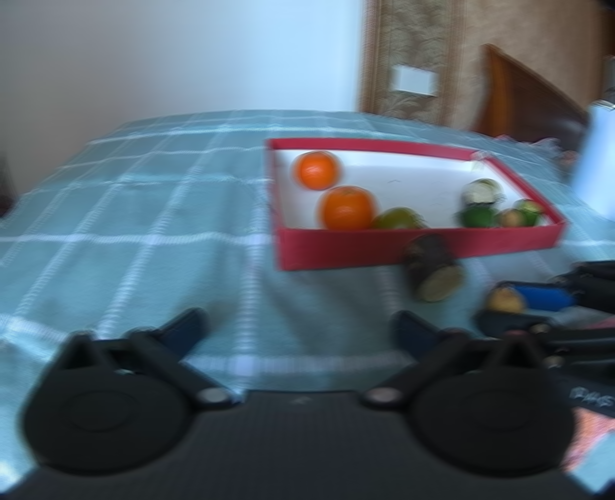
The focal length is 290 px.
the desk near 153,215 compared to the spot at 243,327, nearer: the spot at 243,327
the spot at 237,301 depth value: 0.167m
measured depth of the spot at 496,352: 0.071m
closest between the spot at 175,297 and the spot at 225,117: the spot at 175,297
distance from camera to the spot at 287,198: 0.265m
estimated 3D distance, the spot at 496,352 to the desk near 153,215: 0.265m
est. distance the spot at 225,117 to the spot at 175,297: 0.477m
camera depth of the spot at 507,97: 0.848m
